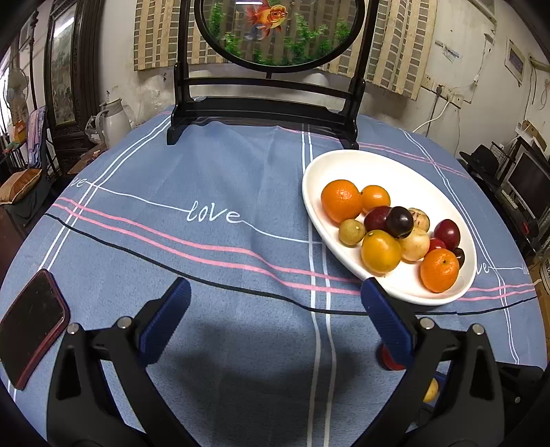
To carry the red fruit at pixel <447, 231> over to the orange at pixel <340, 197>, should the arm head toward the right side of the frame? No.
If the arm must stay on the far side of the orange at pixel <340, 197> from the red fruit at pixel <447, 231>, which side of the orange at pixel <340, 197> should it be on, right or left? Left.
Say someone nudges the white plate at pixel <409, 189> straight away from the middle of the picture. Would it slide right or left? Right.
